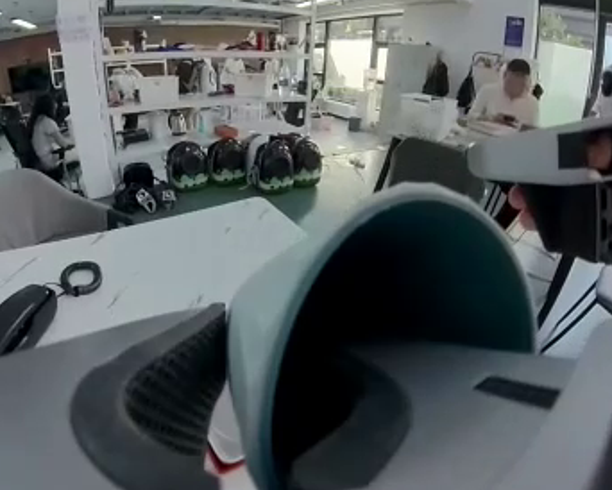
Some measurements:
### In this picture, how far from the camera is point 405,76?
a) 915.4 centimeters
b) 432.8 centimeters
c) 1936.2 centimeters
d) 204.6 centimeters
b

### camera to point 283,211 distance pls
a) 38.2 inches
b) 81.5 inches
b

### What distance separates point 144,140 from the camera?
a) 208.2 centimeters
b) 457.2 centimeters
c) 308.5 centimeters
a

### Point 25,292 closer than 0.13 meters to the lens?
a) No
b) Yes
a

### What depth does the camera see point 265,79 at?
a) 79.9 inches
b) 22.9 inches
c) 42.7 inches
a

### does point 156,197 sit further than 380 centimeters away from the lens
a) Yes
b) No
b

